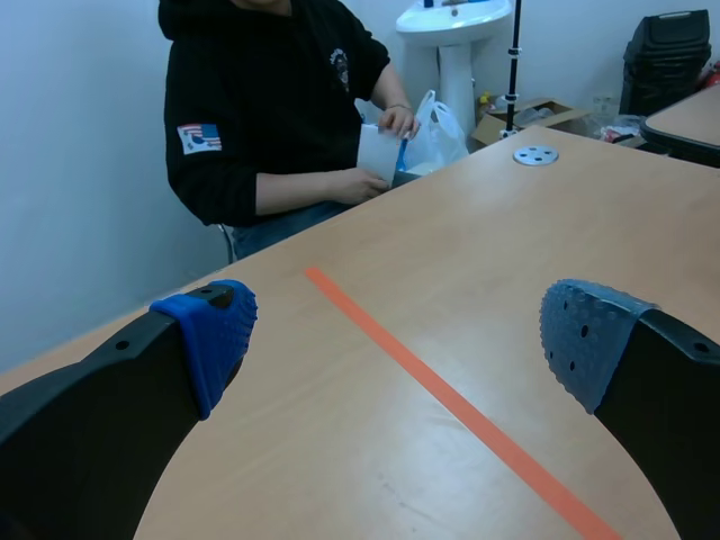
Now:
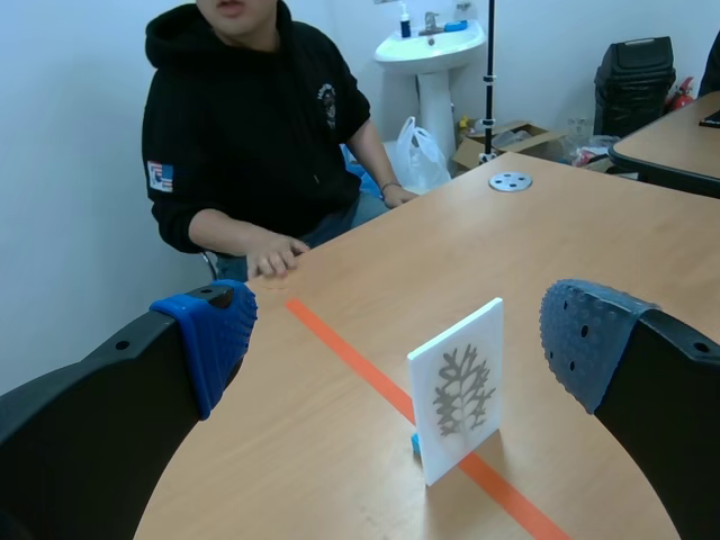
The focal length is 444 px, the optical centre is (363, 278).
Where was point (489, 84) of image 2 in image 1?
[514, 58]
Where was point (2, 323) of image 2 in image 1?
[23, 285]
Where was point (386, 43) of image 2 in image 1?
[408, 13]
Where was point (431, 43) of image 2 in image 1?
[454, 13]
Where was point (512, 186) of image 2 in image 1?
[537, 159]
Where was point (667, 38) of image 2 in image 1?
[705, 12]
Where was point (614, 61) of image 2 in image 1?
[646, 35]
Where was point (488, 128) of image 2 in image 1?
[511, 104]
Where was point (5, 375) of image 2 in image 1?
[25, 336]
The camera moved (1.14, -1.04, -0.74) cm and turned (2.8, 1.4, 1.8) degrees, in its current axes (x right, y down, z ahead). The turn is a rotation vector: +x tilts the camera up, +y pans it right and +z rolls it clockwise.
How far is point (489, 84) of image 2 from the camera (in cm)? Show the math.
In image 1: (514, 58)
Lens distortion: small
With the camera's turn undone = (514, 58) rotated by (-2.8, -1.4, -1.8) degrees = (492, 82)
Shift in x = 492 − 489 = 3 px, too small to triangulate
Estimated depth ≈ 169.8 cm
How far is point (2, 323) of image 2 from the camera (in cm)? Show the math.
In image 1: (23, 285)
Lens distortion: small
With the camera's turn undone = (23, 285) rotated by (-2.8, -1.4, -1.8) degrees = (5, 318)
Shift in y = 318 − 323 = -5 px, too small to triangulate
Estimated depth ≈ 81.2 cm
